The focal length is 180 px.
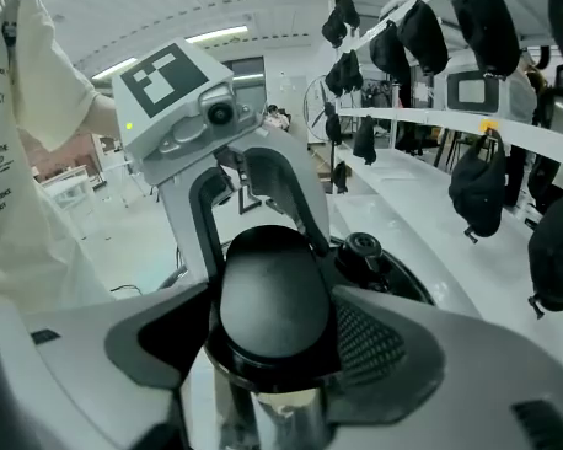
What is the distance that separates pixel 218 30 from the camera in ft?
6.209

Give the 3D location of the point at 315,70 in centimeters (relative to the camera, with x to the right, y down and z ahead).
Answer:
(82.6, -342.7, 332.2)

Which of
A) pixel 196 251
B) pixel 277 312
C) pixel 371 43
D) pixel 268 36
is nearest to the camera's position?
pixel 277 312

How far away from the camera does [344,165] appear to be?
1419 mm

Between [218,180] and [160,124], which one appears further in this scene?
[218,180]

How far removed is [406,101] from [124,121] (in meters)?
6.129

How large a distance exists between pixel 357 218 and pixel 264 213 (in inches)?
38.42

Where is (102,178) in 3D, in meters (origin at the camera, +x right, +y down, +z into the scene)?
(-4.546, -1.029, 3.450)

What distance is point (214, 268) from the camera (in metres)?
0.114

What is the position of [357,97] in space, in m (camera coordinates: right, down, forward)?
(1.799, -2.859, 3.538)

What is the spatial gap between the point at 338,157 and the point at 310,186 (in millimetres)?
1611

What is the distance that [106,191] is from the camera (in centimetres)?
308.4

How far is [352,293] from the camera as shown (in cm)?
8.1

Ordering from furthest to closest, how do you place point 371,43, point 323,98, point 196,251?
point 323,98 > point 371,43 > point 196,251

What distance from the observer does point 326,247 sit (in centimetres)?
12.4

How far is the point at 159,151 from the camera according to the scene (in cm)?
11.8

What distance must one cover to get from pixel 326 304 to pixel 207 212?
10.6 cm

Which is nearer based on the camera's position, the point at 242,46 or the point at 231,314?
the point at 231,314

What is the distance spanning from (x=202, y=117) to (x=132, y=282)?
5.756 ft

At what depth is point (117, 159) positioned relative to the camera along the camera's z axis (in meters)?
3.395

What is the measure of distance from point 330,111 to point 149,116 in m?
2.221

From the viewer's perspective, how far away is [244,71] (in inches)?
137.89

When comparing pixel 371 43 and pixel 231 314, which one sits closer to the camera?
pixel 231 314
